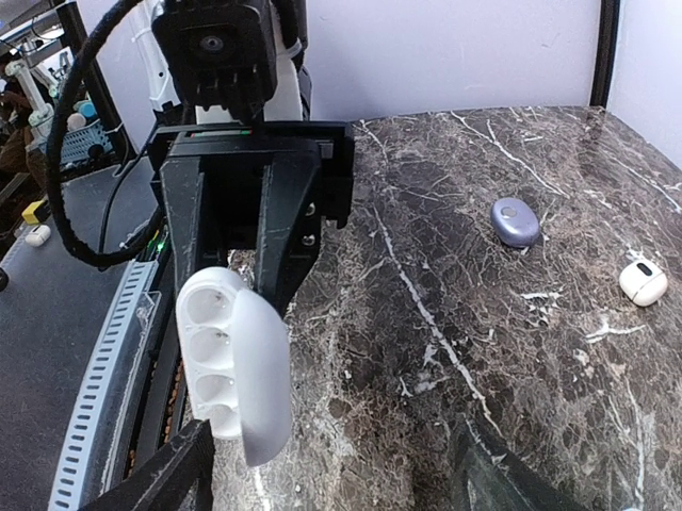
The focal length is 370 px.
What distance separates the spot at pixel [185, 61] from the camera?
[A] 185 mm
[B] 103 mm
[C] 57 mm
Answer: B
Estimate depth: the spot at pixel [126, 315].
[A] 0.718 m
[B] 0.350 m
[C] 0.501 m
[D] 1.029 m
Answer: B
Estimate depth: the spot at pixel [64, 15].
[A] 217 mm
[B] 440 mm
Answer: B
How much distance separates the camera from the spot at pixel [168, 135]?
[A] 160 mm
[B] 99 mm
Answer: A
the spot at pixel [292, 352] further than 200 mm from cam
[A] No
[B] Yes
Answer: B
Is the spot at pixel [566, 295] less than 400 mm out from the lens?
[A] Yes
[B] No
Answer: A
